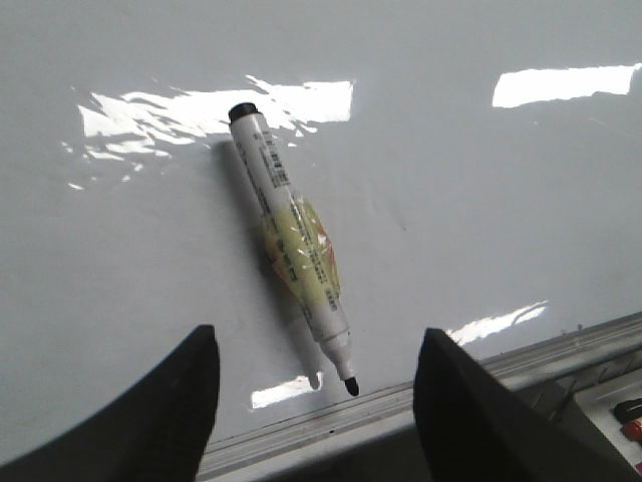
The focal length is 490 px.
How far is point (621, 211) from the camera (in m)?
0.32
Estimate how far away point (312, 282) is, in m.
0.20
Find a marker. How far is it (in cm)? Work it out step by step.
Location: (295, 243)
Edges: (230, 110), (350, 351)
Apparent span = sqrt((350 - 230)**2 + (351 - 110)**2) = 269 px
Actual span ~ 11.7 cm
Distance = focal length * actual span / apparent span = 490 * 11.7 / 269 = 21.3 cm
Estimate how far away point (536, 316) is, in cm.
27.4
